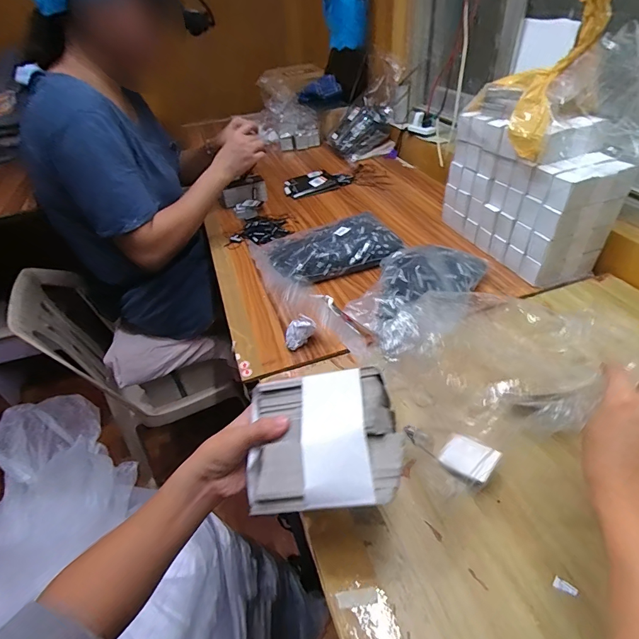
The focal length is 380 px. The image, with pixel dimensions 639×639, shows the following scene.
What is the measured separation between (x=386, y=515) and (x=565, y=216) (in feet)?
1.606

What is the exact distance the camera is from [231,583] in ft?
2.614

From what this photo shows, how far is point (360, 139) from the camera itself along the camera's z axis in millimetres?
1134

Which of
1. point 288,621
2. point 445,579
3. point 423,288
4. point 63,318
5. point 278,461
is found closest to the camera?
point 278,461

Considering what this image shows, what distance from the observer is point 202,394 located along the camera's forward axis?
1114mm

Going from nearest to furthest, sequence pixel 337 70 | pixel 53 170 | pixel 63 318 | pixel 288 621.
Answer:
pixel 53 170, pixel 288 621, pixel 63 318, pixel 337 70

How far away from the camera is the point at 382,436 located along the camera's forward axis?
0.285 metres

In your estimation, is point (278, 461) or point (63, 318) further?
point (63, 318)

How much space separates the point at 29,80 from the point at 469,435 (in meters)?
0.906

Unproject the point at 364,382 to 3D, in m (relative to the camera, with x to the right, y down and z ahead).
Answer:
(0.037, 0.051, 0.311)

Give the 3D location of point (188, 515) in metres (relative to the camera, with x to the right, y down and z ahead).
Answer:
(-0.117, 0.175, 0.338)

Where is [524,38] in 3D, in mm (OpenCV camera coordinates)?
(419, -573, 774)

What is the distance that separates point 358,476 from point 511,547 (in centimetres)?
19.0

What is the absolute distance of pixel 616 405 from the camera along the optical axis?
0.878 ft

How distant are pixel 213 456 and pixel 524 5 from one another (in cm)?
98.5

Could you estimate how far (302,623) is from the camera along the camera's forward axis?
0.989m

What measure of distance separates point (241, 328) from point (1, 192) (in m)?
0.980

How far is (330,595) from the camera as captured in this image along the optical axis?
32.8 centimetres

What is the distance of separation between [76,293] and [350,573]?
41.68 inches

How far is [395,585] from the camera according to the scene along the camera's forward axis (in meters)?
0.332

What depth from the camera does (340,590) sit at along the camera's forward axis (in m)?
0.330

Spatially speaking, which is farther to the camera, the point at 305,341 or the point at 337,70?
the point at 337,70

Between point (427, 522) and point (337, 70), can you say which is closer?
point (427, 522)
